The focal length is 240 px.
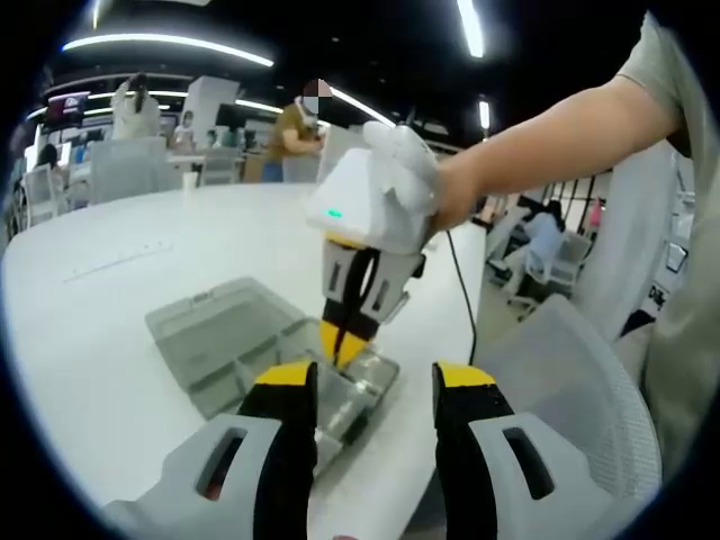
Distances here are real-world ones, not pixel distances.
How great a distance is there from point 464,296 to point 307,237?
406 mm

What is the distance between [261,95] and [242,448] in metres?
4.867

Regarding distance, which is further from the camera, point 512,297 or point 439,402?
point 512,297

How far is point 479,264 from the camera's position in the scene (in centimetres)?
75.8

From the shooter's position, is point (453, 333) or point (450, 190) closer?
point (450, 190)

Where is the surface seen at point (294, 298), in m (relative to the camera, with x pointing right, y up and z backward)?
(-0.118, -0.056, -0.353)

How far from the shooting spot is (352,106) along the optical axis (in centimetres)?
391.1

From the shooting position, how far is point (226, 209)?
0.665 metres

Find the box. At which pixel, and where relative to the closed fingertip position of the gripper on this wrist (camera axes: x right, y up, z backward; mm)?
(208, 338), offset (-174, -32, -83)

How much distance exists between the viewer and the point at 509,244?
2.635 m

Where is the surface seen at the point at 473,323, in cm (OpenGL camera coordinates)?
(18.8, -11.3, -40.2)

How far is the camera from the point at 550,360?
193 millimetres

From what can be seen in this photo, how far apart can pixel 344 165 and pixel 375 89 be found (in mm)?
4704

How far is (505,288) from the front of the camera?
8.333 feet

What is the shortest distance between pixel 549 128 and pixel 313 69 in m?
4.674

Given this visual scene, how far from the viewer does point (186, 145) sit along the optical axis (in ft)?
7.351

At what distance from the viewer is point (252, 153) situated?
3293mm

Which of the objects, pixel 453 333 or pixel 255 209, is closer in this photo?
pixel 453 333
